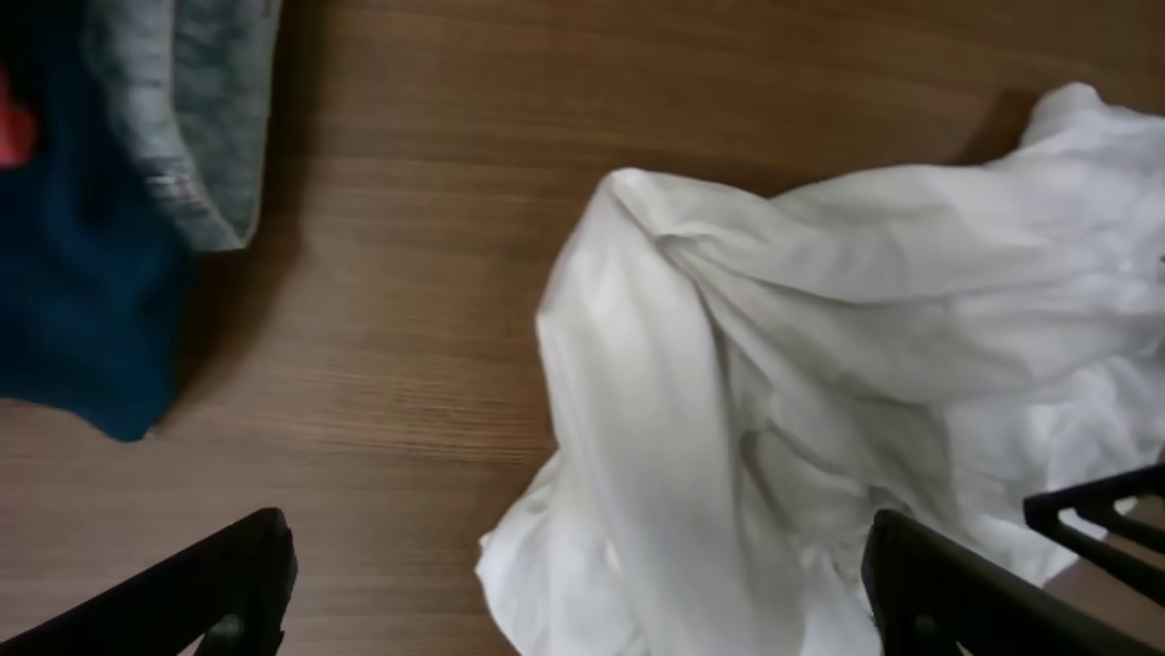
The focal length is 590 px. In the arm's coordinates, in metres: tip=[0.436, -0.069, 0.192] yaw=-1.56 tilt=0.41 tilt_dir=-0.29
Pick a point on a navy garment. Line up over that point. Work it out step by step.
Navy garment: at (95, 256)
Where the gripper would land: (529, 368)
Gap right in the image ≈ -0.150 m
Gap up in the image ≈ 0.050 m
Image right, in the arm's axes = (cos(yaw), sin(yaw)) = (cos(-1.56), sin(-1.56)) = (0.011, -1.000)
Image up, in the arm's axes = (-sin(yaw), cos(yaw)) = (1.000, 0.011)
Move = gap right * image right + gap up * image up = -0.150 * (0.011, -1.000) + 0.050 * (1.000, 0.011) = (0.048, 0.151) m
Target = tip + move = (0.436, -0.069) + (0.048, 0.151) = (0.484, 0.082) m
Length of the move = sqrt(0.048^2 + 0.151^2) = 0.158 m
Lined up before moving (within 0.02 m)? 0.158 >= 0.02, so no
